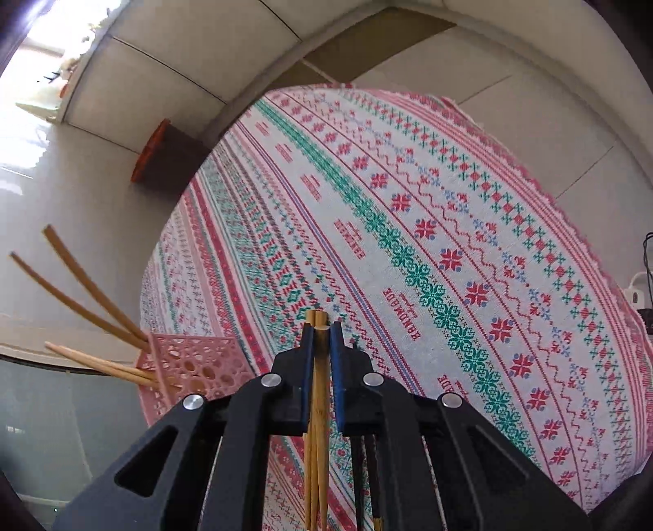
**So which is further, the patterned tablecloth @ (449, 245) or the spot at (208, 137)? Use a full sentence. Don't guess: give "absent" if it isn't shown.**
Comparing the patterned tablecloth @ (449, 245) with the spot at (208, 137), the object at greater depth is the spot at (208, 137).

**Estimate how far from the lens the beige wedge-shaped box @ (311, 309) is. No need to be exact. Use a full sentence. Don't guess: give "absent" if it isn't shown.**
absent

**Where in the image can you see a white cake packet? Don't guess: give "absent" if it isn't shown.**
absent

